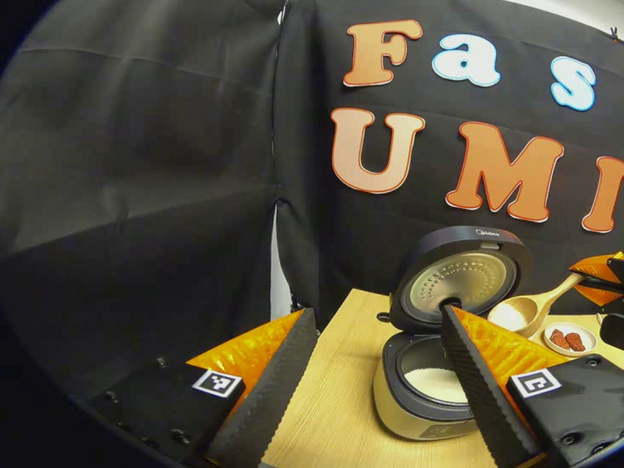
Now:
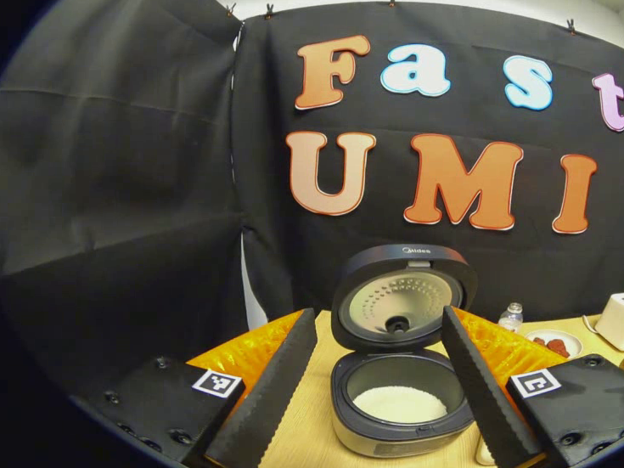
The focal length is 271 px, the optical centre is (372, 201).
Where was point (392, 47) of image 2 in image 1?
[444, 35]
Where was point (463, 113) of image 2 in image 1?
[510, 105]
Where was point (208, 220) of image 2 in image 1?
[245, 192]
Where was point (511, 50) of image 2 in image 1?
[558, 50]
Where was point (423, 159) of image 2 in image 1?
[469, 146]
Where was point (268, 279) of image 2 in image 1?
[298, 253]
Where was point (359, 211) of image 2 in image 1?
[401, 191]
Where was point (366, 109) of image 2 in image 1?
[415, 92]
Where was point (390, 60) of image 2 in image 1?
[441, 47]
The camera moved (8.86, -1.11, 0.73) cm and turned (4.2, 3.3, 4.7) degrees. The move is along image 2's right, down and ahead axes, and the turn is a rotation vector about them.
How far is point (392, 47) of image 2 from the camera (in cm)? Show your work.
Match in image 1: (444, 35)
Lens distortion: too large to triangulate
Depth by eye ≈ 82.9 cm
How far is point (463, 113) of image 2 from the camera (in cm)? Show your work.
Match in image 1: (510, 105)
Lens distortion: too large to triangulate
Depth by eye ≈ 81.1 cm
